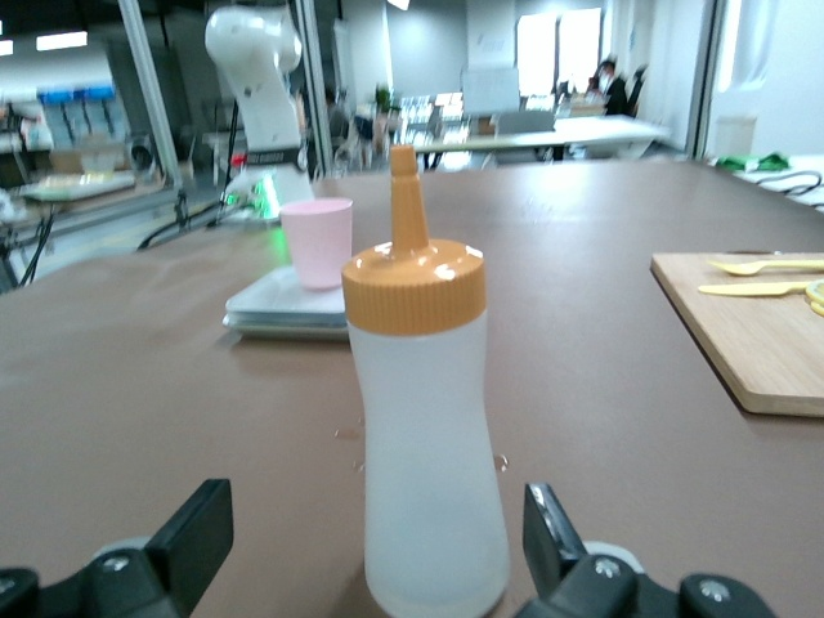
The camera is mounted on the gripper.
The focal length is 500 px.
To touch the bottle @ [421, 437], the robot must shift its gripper 0.5in right, 0.5in up and 0.8in forward.
